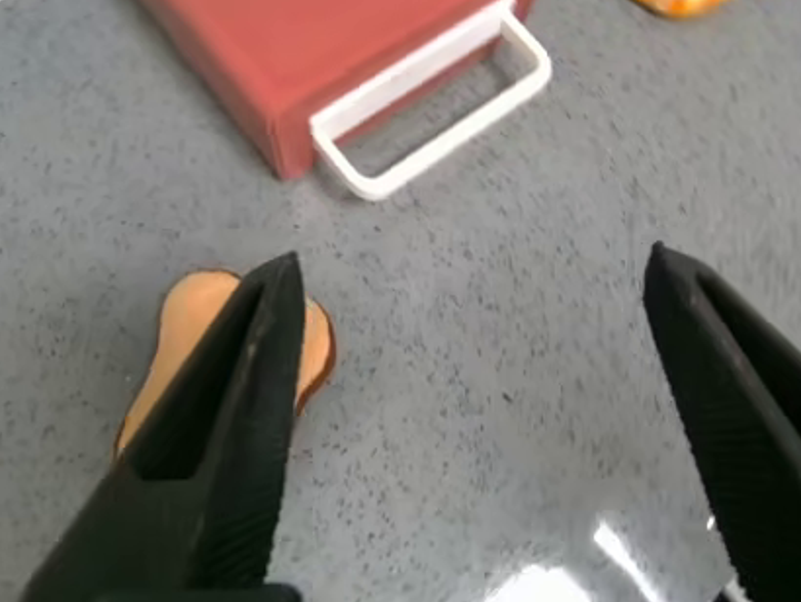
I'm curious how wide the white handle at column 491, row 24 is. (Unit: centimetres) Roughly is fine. The real width of the white handle at column 491, row 24 is roughly 6 centimetres.
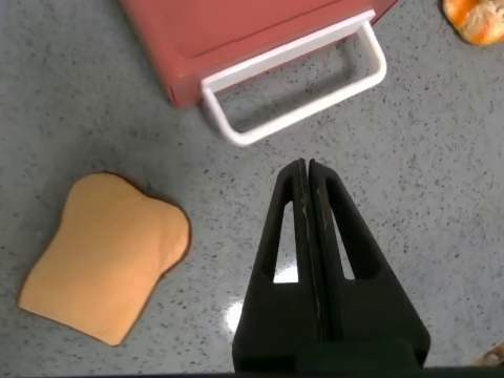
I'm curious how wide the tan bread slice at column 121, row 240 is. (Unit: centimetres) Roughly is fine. The real width of the tan bread slice at column 121, row 240 is roughly 8 centimetres.
